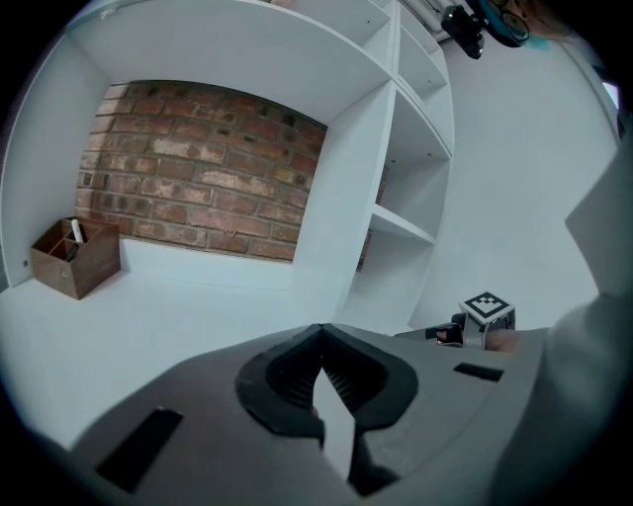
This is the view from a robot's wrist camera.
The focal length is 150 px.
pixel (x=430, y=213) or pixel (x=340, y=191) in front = Pixel (x=340, y=191).
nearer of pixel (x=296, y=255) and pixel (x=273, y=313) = Pixel (x=273, y=313).
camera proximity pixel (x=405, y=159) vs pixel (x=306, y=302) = Pixel (x=306, y=302).
